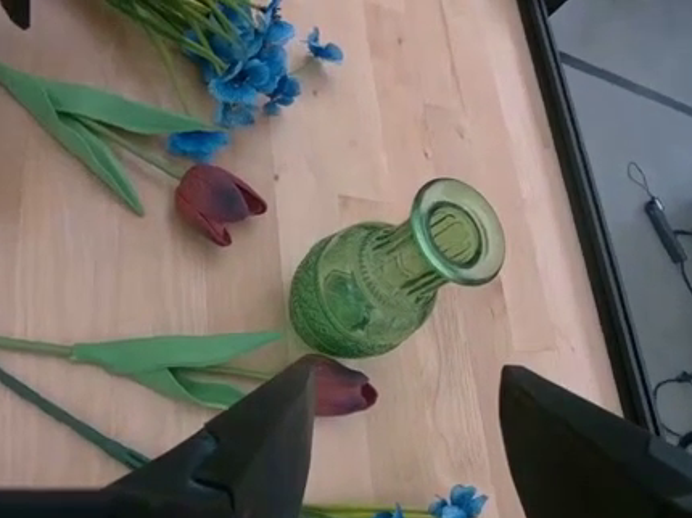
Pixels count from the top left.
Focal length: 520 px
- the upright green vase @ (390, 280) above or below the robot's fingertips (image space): Above.
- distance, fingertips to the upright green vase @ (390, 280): 147 millimeters.
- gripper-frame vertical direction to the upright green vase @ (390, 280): Down.
